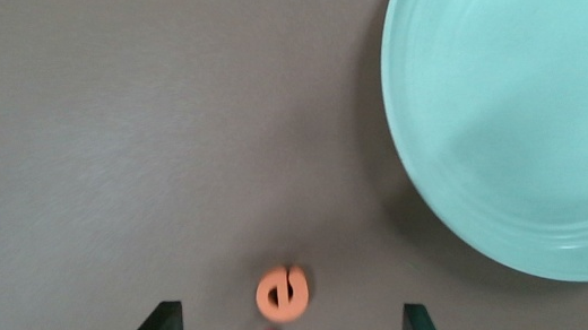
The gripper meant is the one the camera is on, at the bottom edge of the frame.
Q1. If I want the fingers aimed exactly at the round mint-green plate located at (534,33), how do I shift them without going forward? I need it in inches. Reply in plain English.
A1. Aligning the claw with the round mint-green plate in the tool frame takes 4.5 inches to the right and 4.6 inches up.

Q2. Let me know the depth of the round mint-green plate. I need it in inches. Reply in plain English.
A2. From the viewpoint of this photo, the round mint-green plate is 8.4 inches away.

